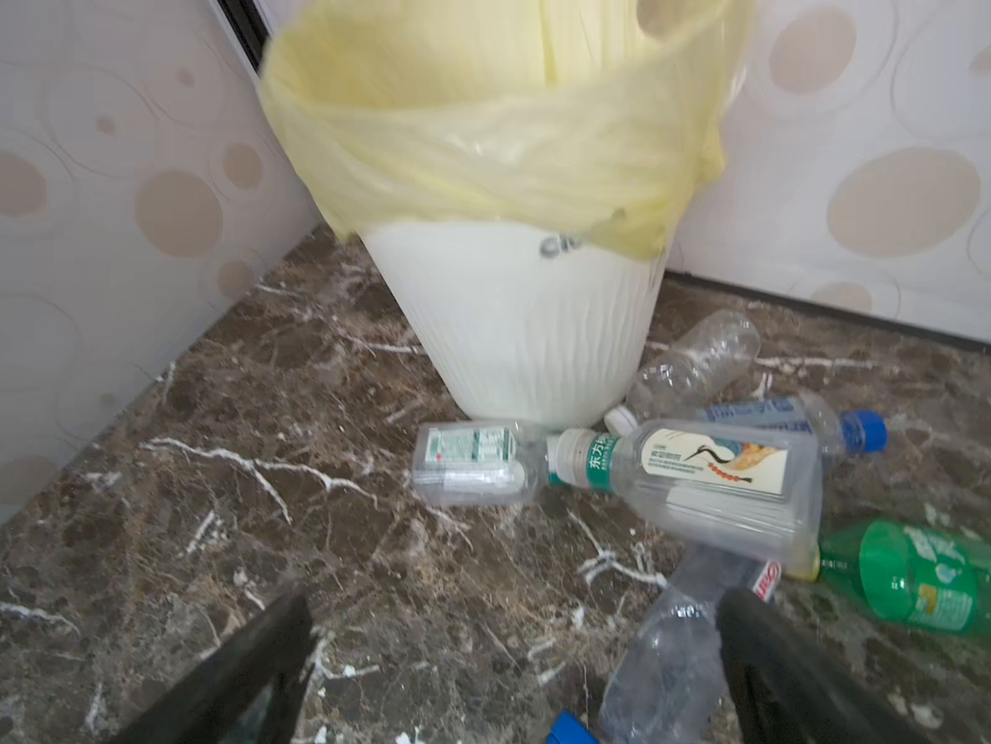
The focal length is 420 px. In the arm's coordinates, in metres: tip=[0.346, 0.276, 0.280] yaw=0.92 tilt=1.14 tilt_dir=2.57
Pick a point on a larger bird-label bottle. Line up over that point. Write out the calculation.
Larger bird-label bottle: pixel (695, 482)
Going straight down, the gripper lands at: (568, 690)
Error right in the image ≈ 0.086 m
Error up in the image ≈ 0.085 m
Image right, in the arm's axes = (cos(yaw), sin(yaw)) = (cos(0.92), sin(0.92)) = (0.606, 0.796)
Image up, in the arm's axes = (-sin(yaw), cos(yaw)) = (-0.796, 0.606)
Move = error right × image right + error up × image up = 0.086 × (0.606, 0.796) + 0.085 × (-0.796, 0.606) = (-0.016, 0.120) m
New position = tip + move = (0.346, 0.276) + (-0.016, 0.120) = (0.330, 0.396) m
Distance to move = √((-0.016)² + 0.120²) = 0.121 m
Lined up already (within 0.02 m)? 0.121 ≥ 0.02, so no
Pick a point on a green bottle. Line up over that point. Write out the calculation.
Green bottle: pixel (954, 580)
Going straight down, the gripper lands at: (568, 690)
Error right in the image ≈ 0.240 m
Error up in the image ≈ 0.045 m
Image right, in the arm's axes = (cos(yaw), sin(yaw)) = (cos(0.92), sin(0.92)) = (0.606, 0.796)
Image up, in the arm's axes = (-sin(yaw), cos(yaw)) = (-0.796, 0.606)
Move = error right × image right + error up × image up = 0.240 × (0.606, 0.796) + 0.045 × (-0.796, 0.606) = (0.110, 0.218) m
New position = tip + move = (0.346, 0.276) + (0.110, 0.218) = (0.456, 0.494) m
Distance to move = √(0.110² + 0.218²) = 0.244 m
Lined up already (within 0.02 m)? 0.244 ≥ 0.02, so no
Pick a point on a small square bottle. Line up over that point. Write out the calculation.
Small square bottle: pixel (474, 463)
Going straight down, the gripper lands at: (568, 690)
Error right in the image ≈ -0.062 m
Error up in the image ≈ 0.140 m
Image right, in the arm's axes = (cos(yaw), sin(yaw)) = (cos(0.92), sin(0.92)) = (0.606, 0.796)
Image up, in the arm's axes = (-sin(yaw), cos(yaw)) = (-0.796, 0.606)
Move = error right × image right + error up × image up = -0.062 × (0.606, 0.796) + 0.140 × (-0.796, 0.606) = (-0.149, 0.035) m
New position = tip + move = (0.346, 0.276) + (-0.149, 0.035) = (0.197, 0.311) m
Distance to move = √((-0.149)² + 0.035²) = 0.153 m
Lined up already (within 0.02 m)? 0.153 ≥ 0.02, so no
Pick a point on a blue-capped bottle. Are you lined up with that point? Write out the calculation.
Blue-capped bottle: pixel (825, 424)
Going straight down, the gripper lands at: (568, 690)
Error right in the image ≈ 0.212 m
Error up in the image ≈ 0.150 m
Image right, in the arm's axes = (cos(yaw), sin(yaw)) = (cos(0.92), sin(0.92)) = (0.606, 0.796)
Image up, in the arm's axes = (-sin(yaw), cos(yaw)) = (-0.796, 0.606)
Move = error right × image right + error up × image up = 0.212 × (0.606, 0.796) + 0.150 × (-0.796, 0.606) = (0.009, 0.260) m
New position = tip + move = (0.346, 0.276) + (0.009, 0.260) = (0.355, 0.536) m
Distance to move = √(0.009² + 0.260²) = 0.260 m
Lined up (within 0.02 m)? 0.260 ≥ 0.02, so no
